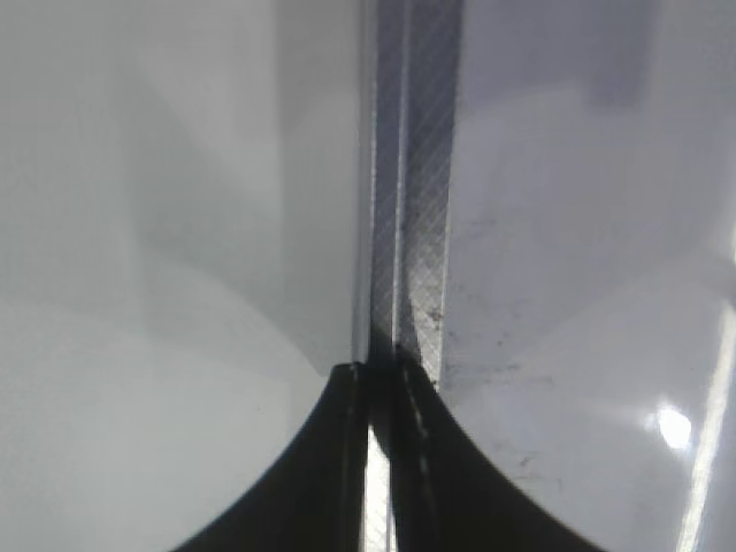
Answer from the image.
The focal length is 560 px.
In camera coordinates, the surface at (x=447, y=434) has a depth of 8.8 centimetres.
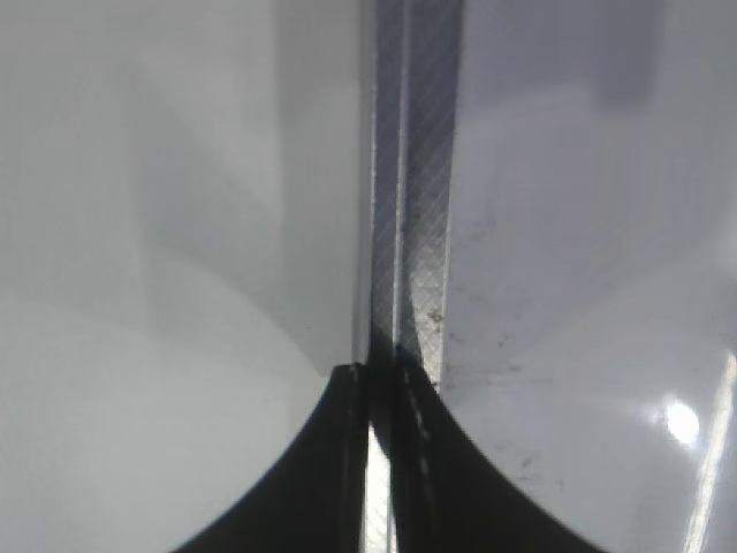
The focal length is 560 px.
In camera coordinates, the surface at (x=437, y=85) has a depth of 11.9 centimetres.
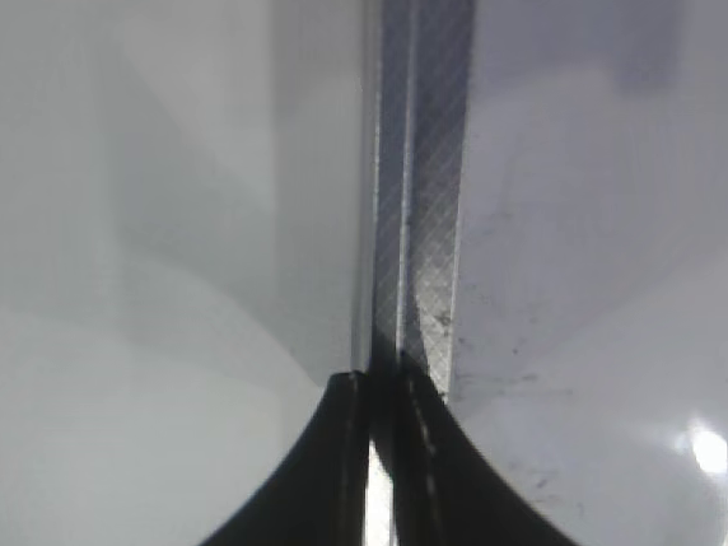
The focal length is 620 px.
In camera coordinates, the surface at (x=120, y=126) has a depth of 11.1 centimetres.
